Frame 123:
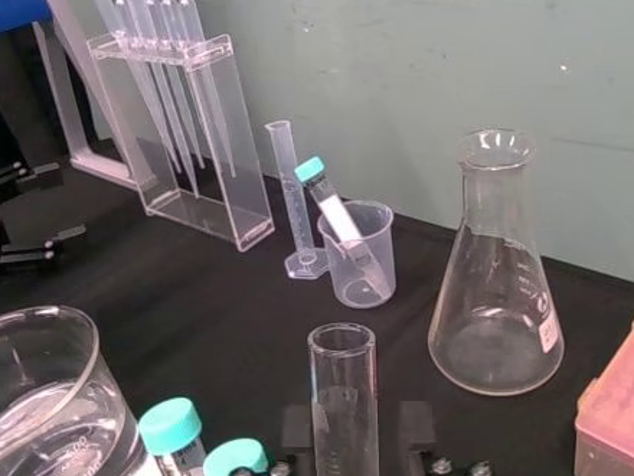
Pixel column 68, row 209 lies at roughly 67.0 centimeters from the camera.
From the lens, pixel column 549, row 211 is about 73.5 centimeters away.
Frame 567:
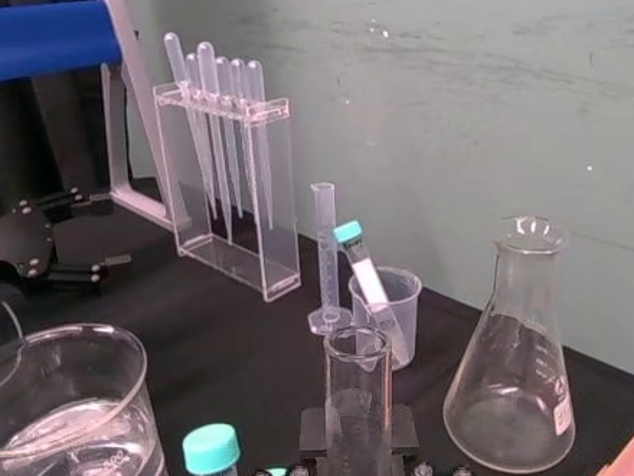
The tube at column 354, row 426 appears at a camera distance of 14.7 centimeters.
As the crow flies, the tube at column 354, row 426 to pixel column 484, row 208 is 69.4 centimeters.
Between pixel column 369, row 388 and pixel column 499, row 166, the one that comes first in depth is pixel column 369, row 388.
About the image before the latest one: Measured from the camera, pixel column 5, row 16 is 56.7 centimeters away.
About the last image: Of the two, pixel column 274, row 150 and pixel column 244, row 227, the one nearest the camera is pixel column 274, row 150.
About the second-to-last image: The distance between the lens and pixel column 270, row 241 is 54.3 centimeters.
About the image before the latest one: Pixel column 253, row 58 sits 99.5 centimeters from the camera.
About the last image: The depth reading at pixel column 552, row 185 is 70.8 centimeters.
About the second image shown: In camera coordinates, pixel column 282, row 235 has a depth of 54.6 centimeters.
